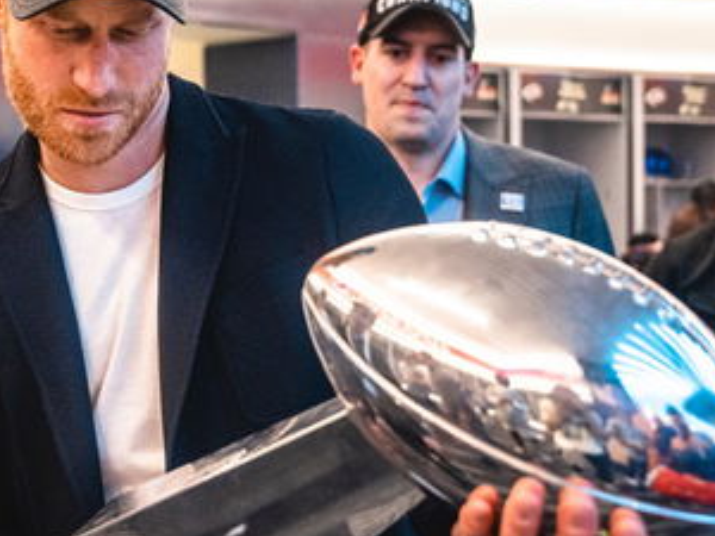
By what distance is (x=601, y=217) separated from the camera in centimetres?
208

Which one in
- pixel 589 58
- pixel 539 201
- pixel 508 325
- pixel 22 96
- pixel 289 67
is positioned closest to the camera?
pixel 508 325

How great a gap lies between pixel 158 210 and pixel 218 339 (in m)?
0.14

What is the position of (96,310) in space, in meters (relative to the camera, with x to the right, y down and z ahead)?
(-0.21, 0.03, 1.00)

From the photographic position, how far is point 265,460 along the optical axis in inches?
28.8

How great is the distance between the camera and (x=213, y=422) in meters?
0.94

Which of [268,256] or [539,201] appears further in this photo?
[539,201]

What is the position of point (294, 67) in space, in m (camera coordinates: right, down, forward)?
(-0.33, -1.05, 6.49)

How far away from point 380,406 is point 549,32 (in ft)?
25.1

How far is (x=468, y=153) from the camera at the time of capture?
2190 millimetres

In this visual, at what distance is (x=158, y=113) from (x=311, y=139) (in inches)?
5.1

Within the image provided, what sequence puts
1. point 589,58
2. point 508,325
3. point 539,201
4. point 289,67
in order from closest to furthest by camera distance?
point 508,325
point 539,201
point 289,67
point 589,58

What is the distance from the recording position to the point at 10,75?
968mm

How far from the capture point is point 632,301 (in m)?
0.64

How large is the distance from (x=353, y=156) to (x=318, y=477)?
36cm

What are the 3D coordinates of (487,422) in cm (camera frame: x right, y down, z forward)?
(6, 7, 60)

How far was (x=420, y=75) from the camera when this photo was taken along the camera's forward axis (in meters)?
2.23

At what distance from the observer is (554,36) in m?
8.05

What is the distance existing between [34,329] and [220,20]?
210 inches

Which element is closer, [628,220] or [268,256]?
[268,256]

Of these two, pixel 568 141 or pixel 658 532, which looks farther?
pixel 568 141

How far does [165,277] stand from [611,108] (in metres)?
7.60

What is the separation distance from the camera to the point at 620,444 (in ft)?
1.94
